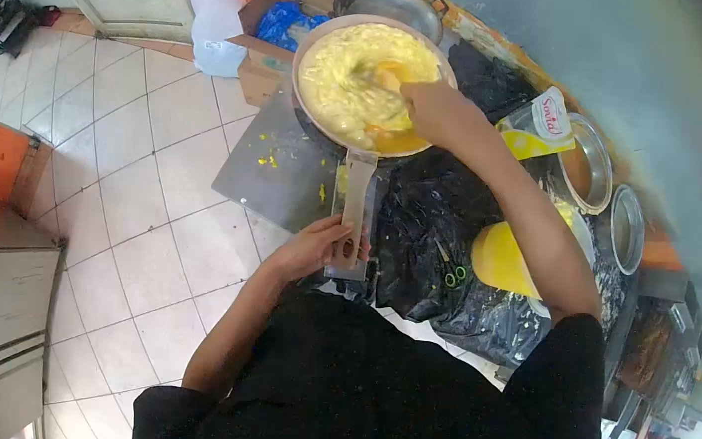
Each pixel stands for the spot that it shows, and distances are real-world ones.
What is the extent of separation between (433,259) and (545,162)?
1.511ft

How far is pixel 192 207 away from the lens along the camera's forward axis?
4.549 ft

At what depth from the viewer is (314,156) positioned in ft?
2.277

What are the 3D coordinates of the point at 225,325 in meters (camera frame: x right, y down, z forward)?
(-0.175, 0.146, 0.384)

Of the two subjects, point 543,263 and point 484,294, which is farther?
point 484,294

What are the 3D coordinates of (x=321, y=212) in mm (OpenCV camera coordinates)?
(-68, -16, 699)

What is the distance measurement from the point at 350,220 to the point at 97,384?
1.670m

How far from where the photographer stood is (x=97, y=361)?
106.2 centimetres

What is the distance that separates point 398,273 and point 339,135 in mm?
349

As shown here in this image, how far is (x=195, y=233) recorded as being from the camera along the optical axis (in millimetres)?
1381

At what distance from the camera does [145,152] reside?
1293 mm

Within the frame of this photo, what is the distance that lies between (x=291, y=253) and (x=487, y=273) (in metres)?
0.549

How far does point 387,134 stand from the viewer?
0.524 meters

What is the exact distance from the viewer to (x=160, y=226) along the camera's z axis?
133.0 cm

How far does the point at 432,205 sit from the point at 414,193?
0.180ft

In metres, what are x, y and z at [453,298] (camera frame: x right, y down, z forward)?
(0.255, 0.188, 0.706)

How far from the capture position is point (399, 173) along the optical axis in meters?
0.724

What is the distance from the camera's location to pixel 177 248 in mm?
1343

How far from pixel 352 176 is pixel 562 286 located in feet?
1.114
